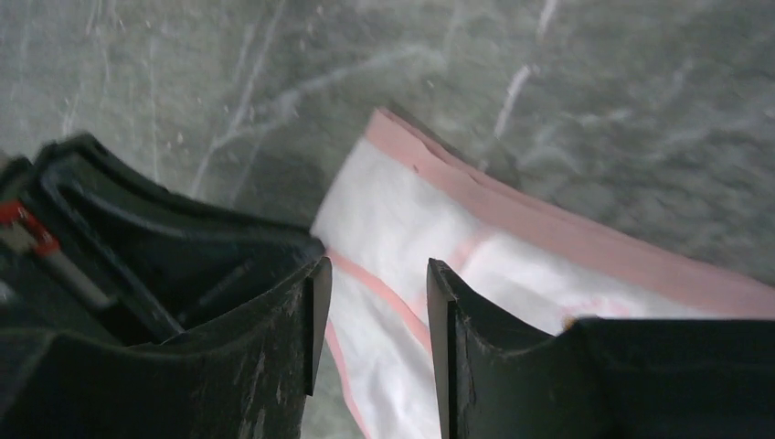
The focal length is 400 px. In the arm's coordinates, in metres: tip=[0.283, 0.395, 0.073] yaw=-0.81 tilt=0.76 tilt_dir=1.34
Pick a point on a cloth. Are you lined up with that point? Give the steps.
Cloth: pixel (412, 208)
Spot straight below the gripper: (436, 228)
Gap right in the picture ≈ -0.013 m
Gap up in the picture ≈ 0.010 m
Picture right, in the arm's axes = (cos(yaw), sin(yaw)) = (cos(-0.81), sin(-0.81)) = (0.689, -0.724)
Picture up, in the arm's axes = (-sin(yaw), cos(yaw)) = (0.724, 0.689)
Move = gap right × picture right + gap up × picture up = -0.013 × (0.689, -0.724) + 0.010 × (0.724, 0.689) = (-0.002, 0.016) m
Target = tip + move = (0.283, 0.395) + (-0.002, 0.016) = (0.281, 0.411) m
Length of the move = √((-0.002)² + 0.016²) = 0.016 m
Lined up (within 0.02 m)? 0.016 < 0.02, so yes
